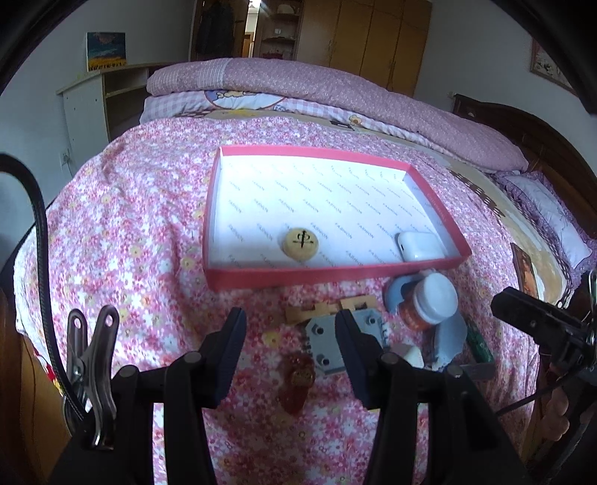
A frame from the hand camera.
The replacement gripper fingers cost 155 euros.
The point at (297, 381) or the spot at pixel (215, 262), farther from camera? Answer: spot at pixel (215, 262)
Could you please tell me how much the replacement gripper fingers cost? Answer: 155 euros
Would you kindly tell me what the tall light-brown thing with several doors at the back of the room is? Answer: It is a wooden wardrobe.
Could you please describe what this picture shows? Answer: A black gripper reaches over a bed with a pink floral cover, where a shallow box and an assortment of small objects are laid out.
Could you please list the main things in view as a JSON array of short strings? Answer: ["shallow pink-rimmed box", "round wooden piece with a black character", "white rounded plastic case", "jar with a white lid", "notched wooden bar", "grey-blue plastic piece", "bed with a floral cover", "metal clamp", "black gripper fingers", "wardrobe"]
